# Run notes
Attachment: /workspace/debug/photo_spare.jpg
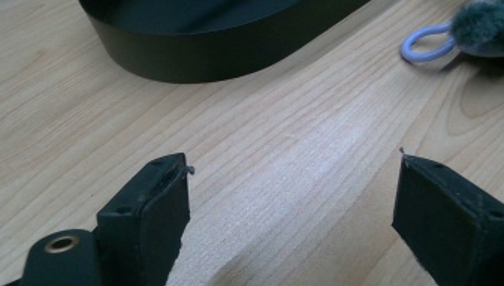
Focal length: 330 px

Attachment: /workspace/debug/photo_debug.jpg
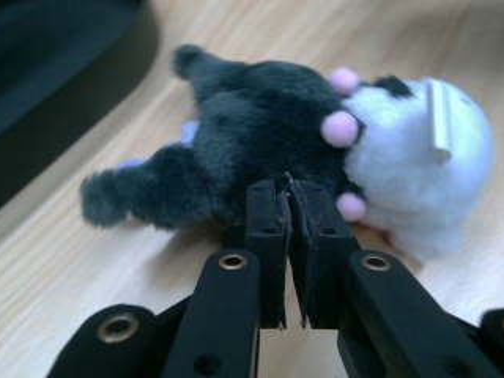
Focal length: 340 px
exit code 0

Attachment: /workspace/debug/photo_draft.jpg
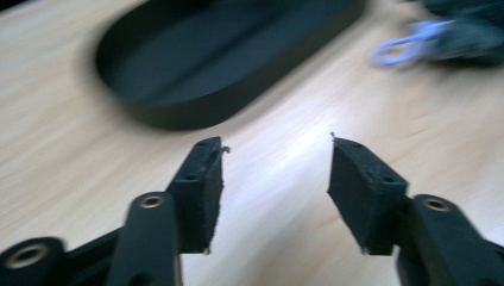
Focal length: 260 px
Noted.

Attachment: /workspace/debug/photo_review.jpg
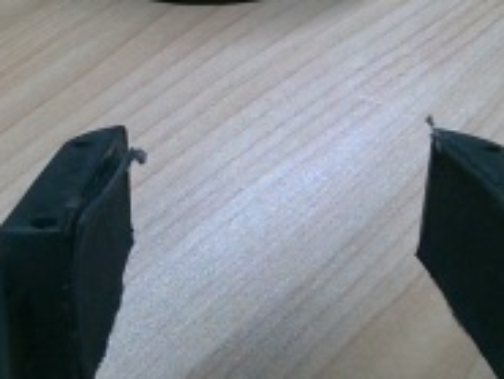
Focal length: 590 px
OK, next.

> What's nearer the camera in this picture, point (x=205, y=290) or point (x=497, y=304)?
point (x=497, y=304)
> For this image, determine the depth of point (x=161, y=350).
13.4 centimetres
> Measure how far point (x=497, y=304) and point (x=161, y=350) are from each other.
7.7 centimetres
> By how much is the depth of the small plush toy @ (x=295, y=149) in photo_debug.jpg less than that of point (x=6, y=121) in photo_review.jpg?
6.8 centimetres
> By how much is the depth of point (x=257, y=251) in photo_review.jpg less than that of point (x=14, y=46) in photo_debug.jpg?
6.3 centimetres
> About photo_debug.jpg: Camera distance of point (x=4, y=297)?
13.2 centimetres
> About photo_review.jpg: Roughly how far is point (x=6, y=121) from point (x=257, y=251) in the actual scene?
8.4 centimetres
